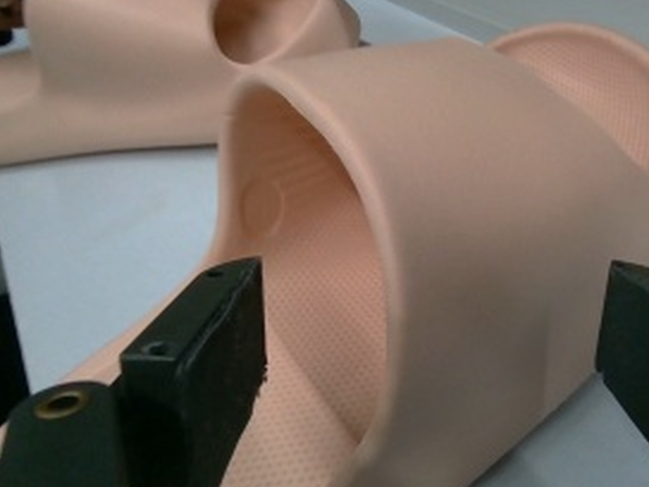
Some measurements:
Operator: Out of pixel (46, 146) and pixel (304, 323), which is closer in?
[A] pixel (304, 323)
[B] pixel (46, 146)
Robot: A
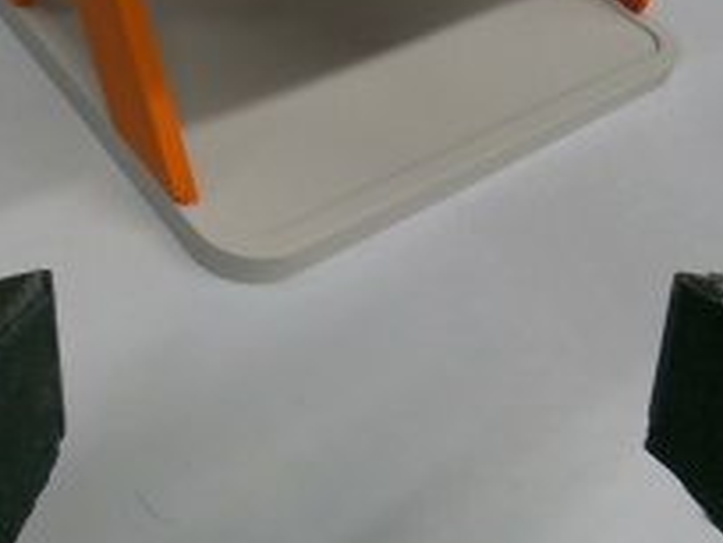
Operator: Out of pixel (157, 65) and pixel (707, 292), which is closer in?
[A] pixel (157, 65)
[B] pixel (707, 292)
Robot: B
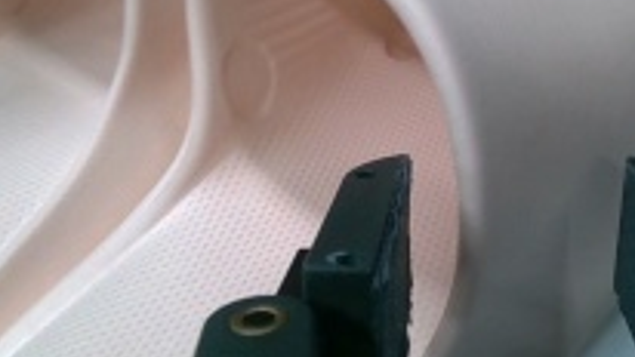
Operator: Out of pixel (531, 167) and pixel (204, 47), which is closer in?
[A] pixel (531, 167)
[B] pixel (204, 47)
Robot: A
